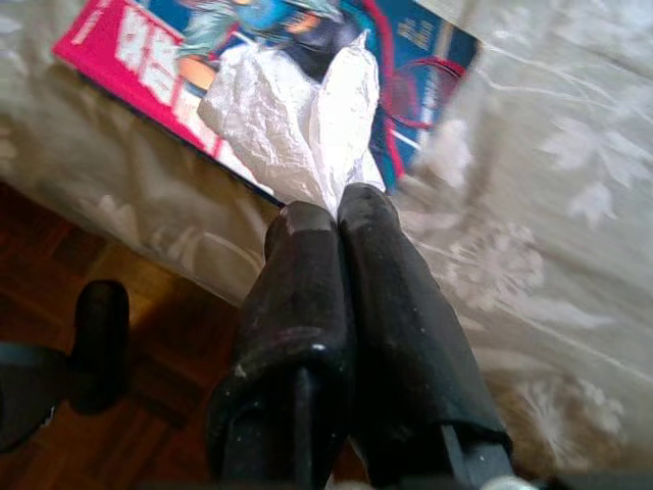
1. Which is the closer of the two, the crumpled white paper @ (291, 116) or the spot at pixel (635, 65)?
That would be the crumpled white paper @ (291, 116).
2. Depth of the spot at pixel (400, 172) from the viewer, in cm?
Maybe 23.3 centimeters.
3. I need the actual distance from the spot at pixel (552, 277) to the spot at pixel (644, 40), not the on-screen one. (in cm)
It comes to 16.5 centimeters.
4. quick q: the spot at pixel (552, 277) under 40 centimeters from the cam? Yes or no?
yes
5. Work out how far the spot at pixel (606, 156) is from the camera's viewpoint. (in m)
The camera is 0.260 meters from the spot at pixel (606, 156).
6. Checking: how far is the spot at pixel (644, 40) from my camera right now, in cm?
Looks like 26.4 centimeters.
